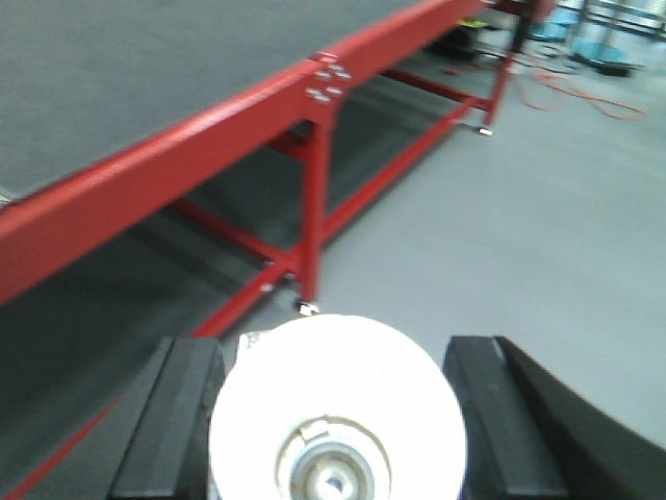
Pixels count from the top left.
> Give me the depth of the red leg at x=314, y=188. Measure in centimetres. Just the number.
117
> From where this photo was taken, how far away is point x=26, y=372? Measure in centimetres. Just the number.
132
> Work out how far point x=361, y=300 is from the camera's viewpoint. Measure in centimetres. Just the number.
156
